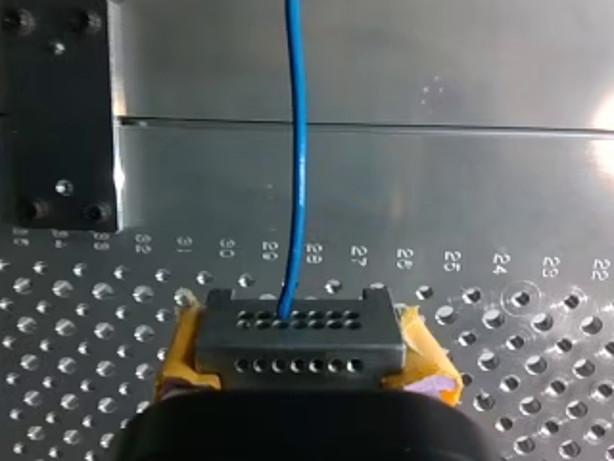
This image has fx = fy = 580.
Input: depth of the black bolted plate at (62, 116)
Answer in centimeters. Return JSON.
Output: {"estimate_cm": 25.3}
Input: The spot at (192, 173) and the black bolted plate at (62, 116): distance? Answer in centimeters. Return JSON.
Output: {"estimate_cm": 6.2}
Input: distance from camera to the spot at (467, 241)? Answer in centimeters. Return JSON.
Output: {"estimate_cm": 24.9}
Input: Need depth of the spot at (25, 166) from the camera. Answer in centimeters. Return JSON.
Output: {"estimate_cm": 26.0}
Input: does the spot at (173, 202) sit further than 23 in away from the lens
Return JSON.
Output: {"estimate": false}
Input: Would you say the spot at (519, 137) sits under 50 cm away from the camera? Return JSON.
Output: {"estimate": true}
